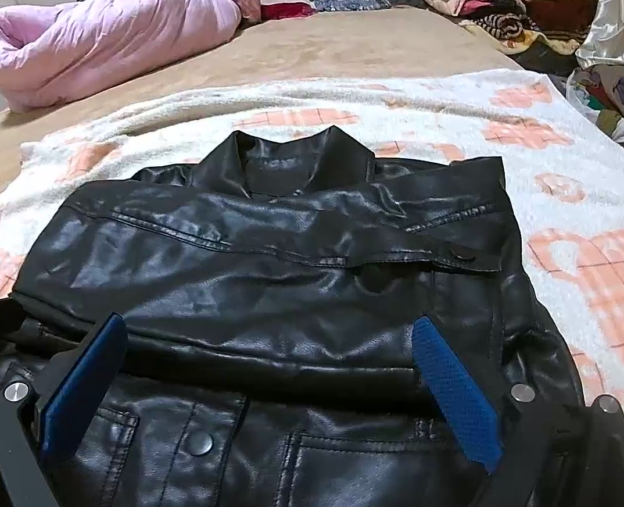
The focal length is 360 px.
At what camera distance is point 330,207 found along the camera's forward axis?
0.928ft

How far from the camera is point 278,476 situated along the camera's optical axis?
157mm

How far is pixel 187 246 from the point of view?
262 mm

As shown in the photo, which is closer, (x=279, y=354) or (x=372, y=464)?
(x=372, y=464)

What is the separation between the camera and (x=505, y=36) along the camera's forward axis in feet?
3.665

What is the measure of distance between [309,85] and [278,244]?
1.320 ft

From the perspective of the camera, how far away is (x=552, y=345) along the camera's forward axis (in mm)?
179

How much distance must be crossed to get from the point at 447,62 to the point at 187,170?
64.2 centimetres

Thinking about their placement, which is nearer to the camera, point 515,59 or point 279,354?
point 279,354

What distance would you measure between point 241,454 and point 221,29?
48.89 inches

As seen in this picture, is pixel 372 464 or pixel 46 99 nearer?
pixel 372 464

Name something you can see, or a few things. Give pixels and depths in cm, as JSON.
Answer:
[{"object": "tan bed", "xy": [359, 46], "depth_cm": 83.2}, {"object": "jacket", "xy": [273, 278], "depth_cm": 23.6}, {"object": "rolled pink duvet", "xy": [97, 40], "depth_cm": 71.6}]

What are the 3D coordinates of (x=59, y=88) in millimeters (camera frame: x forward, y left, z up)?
(770, 738, 477)

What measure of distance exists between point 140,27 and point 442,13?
1305 mm

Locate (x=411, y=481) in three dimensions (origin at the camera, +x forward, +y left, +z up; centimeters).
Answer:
(15.2, -5.4, -11.8)

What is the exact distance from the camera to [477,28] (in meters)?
1.139

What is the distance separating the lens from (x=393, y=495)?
14.7cm

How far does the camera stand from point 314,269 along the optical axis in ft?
0.791
